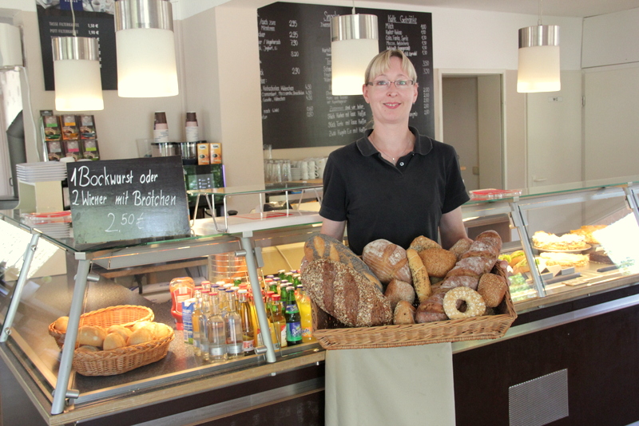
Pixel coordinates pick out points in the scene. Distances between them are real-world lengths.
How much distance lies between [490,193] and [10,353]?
78.9 inches

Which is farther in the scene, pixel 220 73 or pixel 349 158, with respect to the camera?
pixel 220 73

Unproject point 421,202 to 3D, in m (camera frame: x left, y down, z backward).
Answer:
(-0.34, -0.04, -1.92)

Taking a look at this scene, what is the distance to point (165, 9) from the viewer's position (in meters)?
2.35

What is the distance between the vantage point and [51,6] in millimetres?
4094

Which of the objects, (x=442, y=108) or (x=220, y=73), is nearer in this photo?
(x=220, y=73)

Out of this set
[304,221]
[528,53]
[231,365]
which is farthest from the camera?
[528,53]

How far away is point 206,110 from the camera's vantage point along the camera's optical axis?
4453 mm

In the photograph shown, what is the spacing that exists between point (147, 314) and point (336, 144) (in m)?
3.53

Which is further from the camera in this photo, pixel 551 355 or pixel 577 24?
pixel 577 24

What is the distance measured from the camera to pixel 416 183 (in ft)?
6.28

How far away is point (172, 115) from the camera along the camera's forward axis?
15.3 feet

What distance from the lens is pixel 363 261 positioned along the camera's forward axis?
5.81 feet

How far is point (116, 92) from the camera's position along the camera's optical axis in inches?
174

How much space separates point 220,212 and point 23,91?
5.35 feet

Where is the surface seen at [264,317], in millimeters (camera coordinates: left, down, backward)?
(176, 338, -1861)

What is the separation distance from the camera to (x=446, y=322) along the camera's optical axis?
150cm

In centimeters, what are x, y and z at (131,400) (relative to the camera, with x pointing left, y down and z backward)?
(53, 53, -164)

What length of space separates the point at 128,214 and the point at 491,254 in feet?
3.62

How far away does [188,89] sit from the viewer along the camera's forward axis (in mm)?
4648

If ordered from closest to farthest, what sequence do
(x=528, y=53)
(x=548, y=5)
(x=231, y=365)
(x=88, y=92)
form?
(x=231, y=365) < (x=88, y=92) < (x=528, y=53) < (x=548, y=5)

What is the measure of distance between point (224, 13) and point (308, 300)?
283cm

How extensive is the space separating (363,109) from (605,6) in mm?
2865
